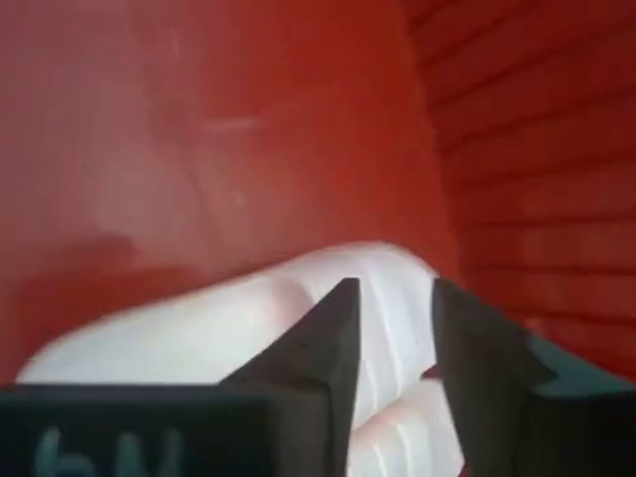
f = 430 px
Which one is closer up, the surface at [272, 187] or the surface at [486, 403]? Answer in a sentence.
Measured from the camera, the closer of the surface at [272, 187] and the surface at [486, 403] is the surface at [486, 403].
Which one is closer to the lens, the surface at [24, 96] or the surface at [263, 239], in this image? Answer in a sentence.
Between the surface at [24, 96] and the surface at [263, 239], the one that comes first in depth is the surface at [24, 96].
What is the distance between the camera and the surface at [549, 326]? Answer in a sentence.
The depth of the surface at [549, 326] is 29.1 cm.
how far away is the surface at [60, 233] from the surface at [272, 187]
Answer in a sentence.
Measured point to point, the surface at [272, 187] and the surface at [60, 233] are 12.1 cm apart.
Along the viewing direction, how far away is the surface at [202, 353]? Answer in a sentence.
The camera is separated from the surface at [202, 353] by 22.4 cm.
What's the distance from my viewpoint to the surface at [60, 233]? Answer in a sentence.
The photo places the surface at [60, 233] at a depth of 23.4 cm.
